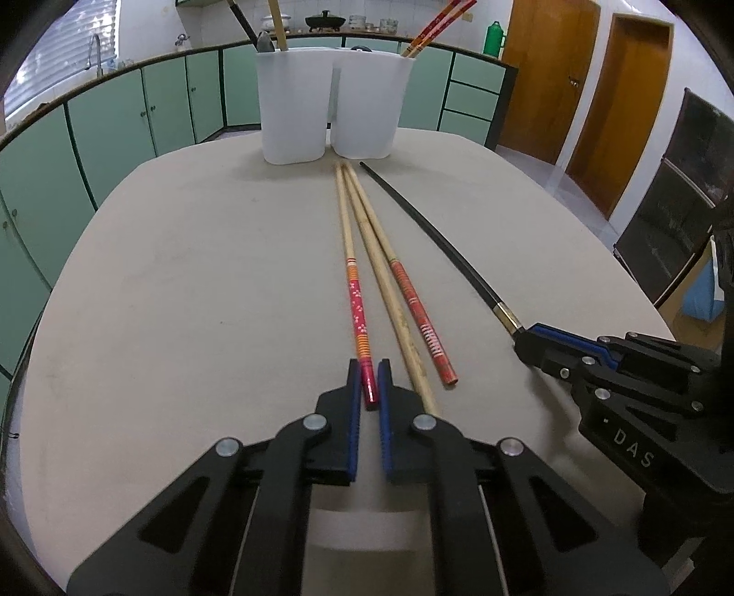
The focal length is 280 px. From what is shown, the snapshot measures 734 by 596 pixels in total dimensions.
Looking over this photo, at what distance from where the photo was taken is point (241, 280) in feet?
0.492

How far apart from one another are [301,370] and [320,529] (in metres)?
0.070

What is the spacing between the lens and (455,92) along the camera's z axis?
1.476m

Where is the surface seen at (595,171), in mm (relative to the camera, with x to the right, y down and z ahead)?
(2129, -1216, 1812)

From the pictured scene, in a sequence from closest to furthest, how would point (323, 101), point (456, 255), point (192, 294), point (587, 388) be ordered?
point (587, 388) < point (192, 294) < point (456, 255) < point (323, 101)

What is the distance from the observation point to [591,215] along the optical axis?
5.067 feet

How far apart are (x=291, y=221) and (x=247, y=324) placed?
8.8cm

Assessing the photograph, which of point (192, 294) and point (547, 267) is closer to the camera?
point (192, 294)

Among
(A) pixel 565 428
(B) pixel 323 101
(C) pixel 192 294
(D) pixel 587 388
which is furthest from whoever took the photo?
(B) pixel 323 101

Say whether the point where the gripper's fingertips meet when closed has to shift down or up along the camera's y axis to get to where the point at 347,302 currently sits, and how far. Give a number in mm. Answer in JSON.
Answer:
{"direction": "up", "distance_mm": 34}

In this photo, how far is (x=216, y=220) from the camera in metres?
0.185

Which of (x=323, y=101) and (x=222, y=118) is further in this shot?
(x=222, y=118)

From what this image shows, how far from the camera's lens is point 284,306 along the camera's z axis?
142mm

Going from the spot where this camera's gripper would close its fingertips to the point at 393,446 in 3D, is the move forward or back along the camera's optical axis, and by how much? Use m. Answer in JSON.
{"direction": "back", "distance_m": 0.065}

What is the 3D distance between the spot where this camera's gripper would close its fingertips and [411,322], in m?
0.033

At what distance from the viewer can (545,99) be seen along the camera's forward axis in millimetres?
1727

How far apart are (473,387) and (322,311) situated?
0.083m

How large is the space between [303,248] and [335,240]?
0.021m

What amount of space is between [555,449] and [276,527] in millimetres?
128

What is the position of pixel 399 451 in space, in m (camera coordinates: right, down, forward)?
(0.007, 0.039, 0.064)

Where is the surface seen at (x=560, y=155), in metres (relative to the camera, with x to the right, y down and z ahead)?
(1.970, -1.496, 2.137)

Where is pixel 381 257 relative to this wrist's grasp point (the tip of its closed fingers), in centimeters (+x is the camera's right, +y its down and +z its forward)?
(0.7, -6.0, 3.6)

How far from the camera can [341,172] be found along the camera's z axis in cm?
24.0

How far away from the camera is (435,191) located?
238 millimetres

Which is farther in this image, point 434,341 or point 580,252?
point 580,252

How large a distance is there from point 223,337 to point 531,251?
0.222m

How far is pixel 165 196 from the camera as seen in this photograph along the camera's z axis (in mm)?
209
